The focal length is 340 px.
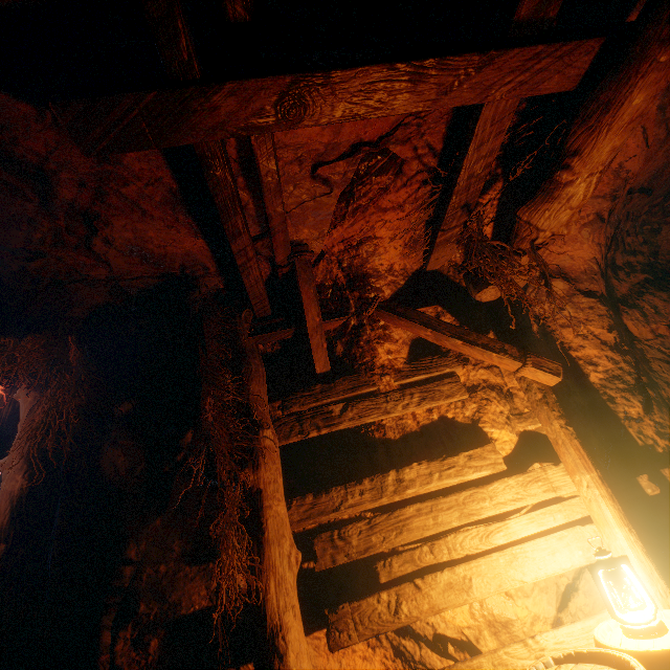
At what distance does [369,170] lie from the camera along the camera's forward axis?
2.68 meters

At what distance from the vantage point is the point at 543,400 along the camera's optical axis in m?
3.03

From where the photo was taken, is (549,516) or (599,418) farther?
(599,418)

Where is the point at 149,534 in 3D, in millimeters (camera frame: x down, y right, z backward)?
(1808, -1685, -3037)

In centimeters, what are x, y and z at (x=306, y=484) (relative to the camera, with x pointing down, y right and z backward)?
(145, -28, -325)

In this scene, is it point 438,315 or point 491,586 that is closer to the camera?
point 491,586

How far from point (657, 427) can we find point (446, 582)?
2.73 meters

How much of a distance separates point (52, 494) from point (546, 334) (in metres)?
5.08

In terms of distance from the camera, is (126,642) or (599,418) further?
(599,418)

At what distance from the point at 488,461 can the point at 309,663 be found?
2030 millimetres

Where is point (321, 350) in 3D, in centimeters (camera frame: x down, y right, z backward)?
(15, -13, -341)

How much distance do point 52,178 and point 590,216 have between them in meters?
4.78

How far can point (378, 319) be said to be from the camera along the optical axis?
344cm

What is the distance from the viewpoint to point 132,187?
241 cm

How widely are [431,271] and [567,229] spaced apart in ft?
4.18

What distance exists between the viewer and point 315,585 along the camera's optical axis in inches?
116

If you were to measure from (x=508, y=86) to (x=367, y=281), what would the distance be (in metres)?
1.77

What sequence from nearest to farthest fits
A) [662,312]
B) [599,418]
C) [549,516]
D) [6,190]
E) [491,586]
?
[6,190] → [491,586] → [549,516] → [599,418] → [662,312]

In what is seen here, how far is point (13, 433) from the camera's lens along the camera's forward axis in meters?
3.28

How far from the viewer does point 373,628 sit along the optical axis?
8.04 ft

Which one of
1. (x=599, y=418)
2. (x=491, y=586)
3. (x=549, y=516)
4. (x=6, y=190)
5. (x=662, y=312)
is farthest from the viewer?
(x=662, y=312)

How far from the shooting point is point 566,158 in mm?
2328

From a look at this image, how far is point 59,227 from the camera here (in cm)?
245
